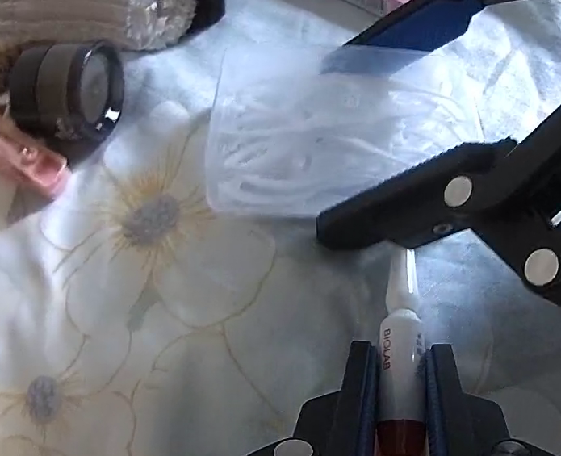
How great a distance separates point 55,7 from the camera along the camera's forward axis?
19.6 centimetres

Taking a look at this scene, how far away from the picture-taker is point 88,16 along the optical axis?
196 millimetres

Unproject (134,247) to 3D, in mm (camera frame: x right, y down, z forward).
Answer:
(-50, 6, 163)

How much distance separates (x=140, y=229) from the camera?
0.166m

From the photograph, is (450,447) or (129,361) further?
(129,361)

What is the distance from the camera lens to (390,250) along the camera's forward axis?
14.9cm

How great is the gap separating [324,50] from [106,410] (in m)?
0.153

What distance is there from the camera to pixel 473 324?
0.134 m

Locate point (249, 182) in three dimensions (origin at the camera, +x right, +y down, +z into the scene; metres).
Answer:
(-0.011, -0.015, 0.169)

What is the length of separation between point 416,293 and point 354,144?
6.4cm

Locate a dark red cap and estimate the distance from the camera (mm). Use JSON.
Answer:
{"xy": [401, 441], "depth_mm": 99}

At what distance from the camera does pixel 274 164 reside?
0.171m

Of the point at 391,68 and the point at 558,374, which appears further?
the point at 391,68

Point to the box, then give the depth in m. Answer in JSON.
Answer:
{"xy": [304, 134], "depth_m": 0.173}

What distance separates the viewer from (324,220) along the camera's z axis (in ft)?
0.490

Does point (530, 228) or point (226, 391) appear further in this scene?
point (226, 391)

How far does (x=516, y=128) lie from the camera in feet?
0.562

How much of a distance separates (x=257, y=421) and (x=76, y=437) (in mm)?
58

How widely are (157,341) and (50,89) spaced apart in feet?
0.352
